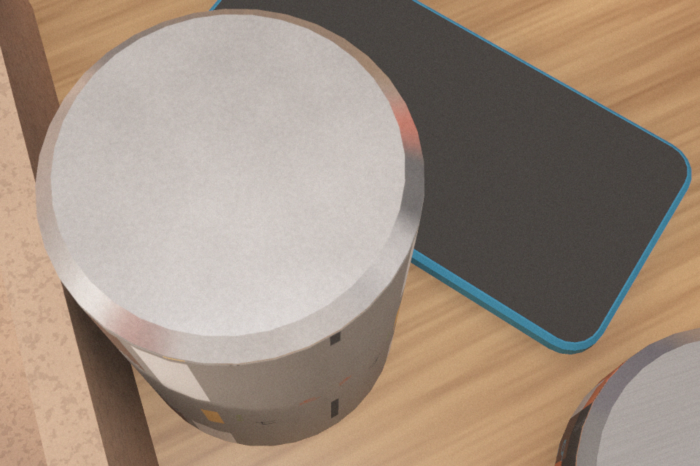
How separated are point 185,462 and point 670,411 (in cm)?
13.1

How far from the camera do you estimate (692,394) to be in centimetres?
24.0

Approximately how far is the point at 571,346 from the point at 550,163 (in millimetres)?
57

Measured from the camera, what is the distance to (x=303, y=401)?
0.704 feet

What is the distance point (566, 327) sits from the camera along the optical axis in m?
0.27

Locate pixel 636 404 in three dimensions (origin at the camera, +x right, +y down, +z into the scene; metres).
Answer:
(0.072, 0.043, 0.239)

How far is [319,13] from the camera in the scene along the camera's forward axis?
1.015 feet

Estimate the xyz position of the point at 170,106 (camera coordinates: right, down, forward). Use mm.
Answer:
(-34, -24, 182)

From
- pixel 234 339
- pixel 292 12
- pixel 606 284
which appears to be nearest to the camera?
pixel 234 339

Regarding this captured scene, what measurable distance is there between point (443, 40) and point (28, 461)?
178mm

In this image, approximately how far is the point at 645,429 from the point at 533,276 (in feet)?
0.19

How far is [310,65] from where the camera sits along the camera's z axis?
0.610ft

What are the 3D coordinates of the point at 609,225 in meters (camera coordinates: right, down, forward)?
(0.077, -0.002, 0.285)

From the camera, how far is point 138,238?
0.566 ft

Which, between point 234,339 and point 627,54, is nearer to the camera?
point 234,339

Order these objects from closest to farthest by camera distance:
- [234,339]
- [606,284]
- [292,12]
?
[234,339] → [606,284] → [292,12]

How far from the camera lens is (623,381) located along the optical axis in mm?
242

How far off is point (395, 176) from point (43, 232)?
66mm

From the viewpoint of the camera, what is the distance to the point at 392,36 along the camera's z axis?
1.006 feet

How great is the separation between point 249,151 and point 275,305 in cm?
3.1

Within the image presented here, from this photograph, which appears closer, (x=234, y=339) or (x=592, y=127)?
(x=234, y=339)

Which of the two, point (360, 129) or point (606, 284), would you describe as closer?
point (360, 129)

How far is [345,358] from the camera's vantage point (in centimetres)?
19.7
